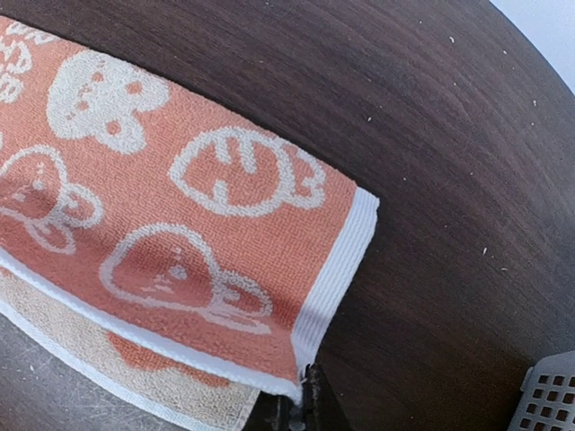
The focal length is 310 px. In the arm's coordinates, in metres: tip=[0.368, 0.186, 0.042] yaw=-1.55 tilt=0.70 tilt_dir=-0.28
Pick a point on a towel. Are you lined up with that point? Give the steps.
Towel: pixel (184, 228)
Spot straight below the gripper: (296, 376)
Offset right in the image ≈ -0.040 m
Offset up in the image ≈ 0.055 m
Image right, in the arm's axes = (cos(yaw), sin(yaw)) = (cos(-1.55), sin(-1.55)) = (0.021, -1.000)
Image up, in the arm's axes = (-sin(yaw), cos(yaw)) = (1.000, 0.021)
Move = offset right × image right + offset up × image up = -0.040 × (0.021, -1.000) + 0.055 × (1.000, 0.021) = (0.054, 0.041) m
Target = tip + move = (0.368, 0.186) + (0.054, 0.041) = (0.422, 0.227) m
Distance to move = √(0.054² + 0.041²) = 0.068 m
Lined up (within 0.02 m)? 0.068 ≥ 0.02, so no
